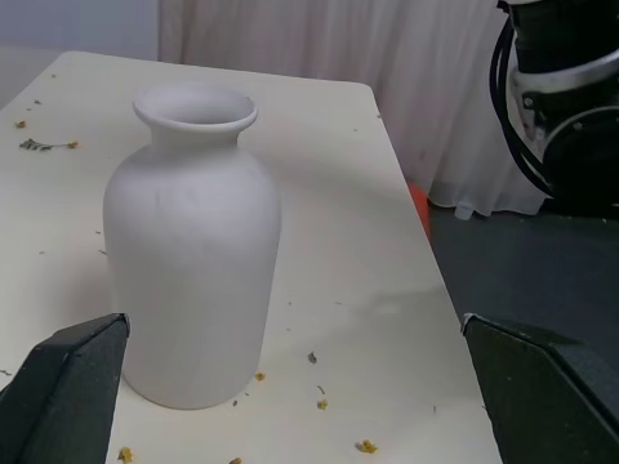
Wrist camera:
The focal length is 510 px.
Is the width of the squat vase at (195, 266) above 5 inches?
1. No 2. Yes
1.
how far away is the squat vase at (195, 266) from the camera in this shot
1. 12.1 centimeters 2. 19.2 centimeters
2.
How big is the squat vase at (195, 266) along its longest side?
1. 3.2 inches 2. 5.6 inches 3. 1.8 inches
2.
